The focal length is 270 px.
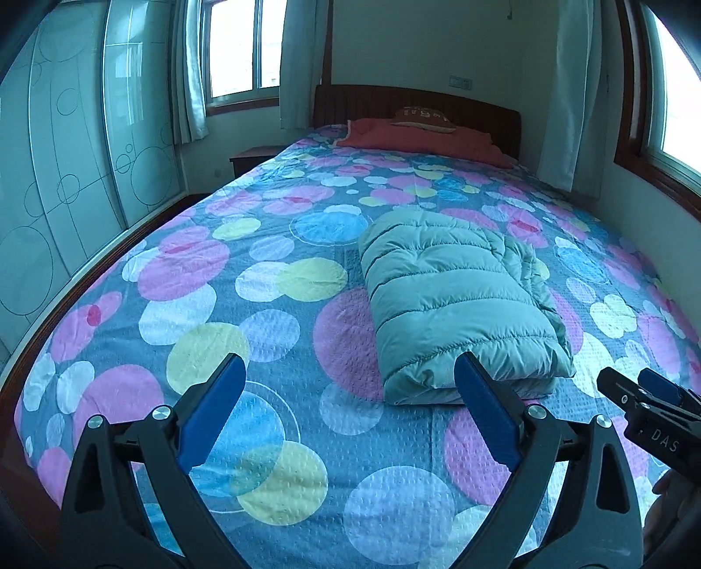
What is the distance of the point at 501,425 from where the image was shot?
0.069 metres

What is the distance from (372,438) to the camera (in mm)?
215

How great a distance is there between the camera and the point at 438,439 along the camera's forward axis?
0.211 meters

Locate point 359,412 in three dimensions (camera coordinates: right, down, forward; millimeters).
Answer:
(9, 123, 236)

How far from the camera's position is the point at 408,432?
219mm

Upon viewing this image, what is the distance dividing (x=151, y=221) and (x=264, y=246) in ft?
6.544

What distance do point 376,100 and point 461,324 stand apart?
1805mm

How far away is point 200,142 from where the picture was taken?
1835 millimetres

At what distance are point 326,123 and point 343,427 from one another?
6.172ft

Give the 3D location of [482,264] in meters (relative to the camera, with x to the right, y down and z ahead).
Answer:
(0.157, -0.023, 0.295)

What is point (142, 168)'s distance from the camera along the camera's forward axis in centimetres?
150.7

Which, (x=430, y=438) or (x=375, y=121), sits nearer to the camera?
(x=430, y=438)

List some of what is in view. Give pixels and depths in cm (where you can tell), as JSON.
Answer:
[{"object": "pillow", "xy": [423, 117], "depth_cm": 126.2}, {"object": "pale green quilted puffer jacket", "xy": [456, 302], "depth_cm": 24.5}, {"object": "glass-door wardrobe", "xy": [66, 175]}, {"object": "red blanket", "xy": [415, 140], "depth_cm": 126.4}]

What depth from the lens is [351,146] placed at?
131.4 centimetres

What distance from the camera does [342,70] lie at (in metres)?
1.463

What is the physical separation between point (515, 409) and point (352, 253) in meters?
0.391

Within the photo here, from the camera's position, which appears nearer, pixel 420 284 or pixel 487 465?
pixel 487 465

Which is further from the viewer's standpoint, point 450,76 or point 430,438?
point 450,76
